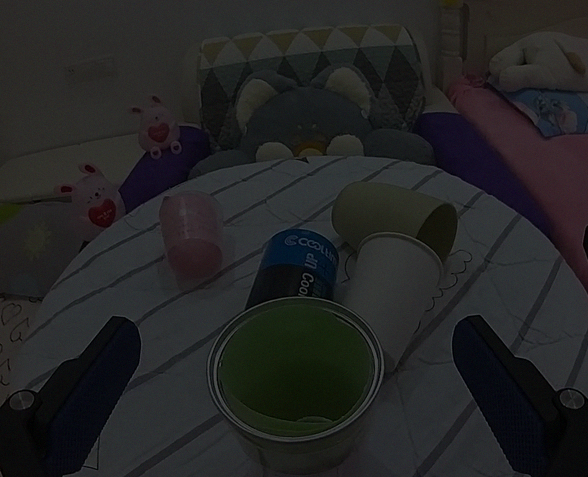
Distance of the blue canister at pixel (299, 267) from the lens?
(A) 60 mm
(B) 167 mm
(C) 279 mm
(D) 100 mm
C
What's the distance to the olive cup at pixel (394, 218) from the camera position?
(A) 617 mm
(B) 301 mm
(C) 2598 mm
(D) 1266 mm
B
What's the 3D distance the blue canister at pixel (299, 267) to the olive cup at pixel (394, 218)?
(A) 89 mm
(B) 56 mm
A
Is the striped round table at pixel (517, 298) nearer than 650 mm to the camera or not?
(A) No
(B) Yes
B
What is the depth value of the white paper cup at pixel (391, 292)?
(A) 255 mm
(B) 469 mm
A
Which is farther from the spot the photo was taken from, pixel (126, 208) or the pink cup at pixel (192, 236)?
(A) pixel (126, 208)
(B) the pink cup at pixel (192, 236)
A
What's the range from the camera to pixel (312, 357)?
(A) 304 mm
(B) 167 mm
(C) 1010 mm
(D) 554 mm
B
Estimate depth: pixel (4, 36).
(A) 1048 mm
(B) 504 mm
A
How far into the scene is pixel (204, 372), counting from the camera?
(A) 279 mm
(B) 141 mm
A
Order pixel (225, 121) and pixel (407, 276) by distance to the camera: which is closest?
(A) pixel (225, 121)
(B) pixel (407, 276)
B
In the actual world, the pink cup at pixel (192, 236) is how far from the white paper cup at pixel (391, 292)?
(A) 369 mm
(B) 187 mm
B
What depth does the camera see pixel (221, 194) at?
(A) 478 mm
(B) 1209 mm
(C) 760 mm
A
